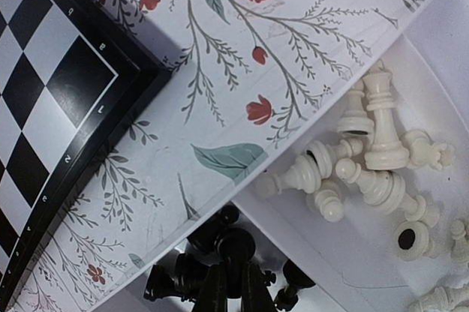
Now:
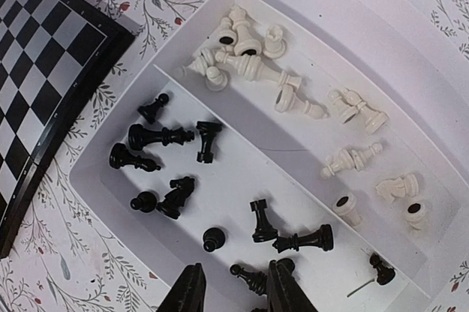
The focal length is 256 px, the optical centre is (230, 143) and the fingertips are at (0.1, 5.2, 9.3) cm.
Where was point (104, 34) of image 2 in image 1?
[113, 69]
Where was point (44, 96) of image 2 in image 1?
[22, 158]
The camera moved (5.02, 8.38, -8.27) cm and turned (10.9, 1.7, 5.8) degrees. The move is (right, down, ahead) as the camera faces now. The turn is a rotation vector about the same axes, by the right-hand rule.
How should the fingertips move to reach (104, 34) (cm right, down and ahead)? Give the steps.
In image 1: (113, 69)
Lens distortion: too large to triangulate
Depth by eye: about 18.2 cm
Right of the camera: about -10.5 cm
Down from the camera: about -9.1 cm
Offset = (right, down, depth) - fingertips = (-10.5, -9.1, 18.2) - (0.1, 5.2, 9.3) = (-10.6, -14.3, 8.9) cm
Is that point where the fingertips would close? no
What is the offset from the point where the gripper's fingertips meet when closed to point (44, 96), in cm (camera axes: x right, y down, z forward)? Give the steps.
In image 1: (22, 158)
Lens distortion: too large to triangulate
Depth by eye: about 18.5 cm
Right of the camera: about -16.7 cm
Down from the camera: about -4.3 cm
Offset = (right, down, depth) - fingertips = (-16.7, -4.3, 18.5) - (0.1, 5.2, 9.3) = (-16.8, -9.5, 9.2) cm
Is that point where the fingertips would close? no
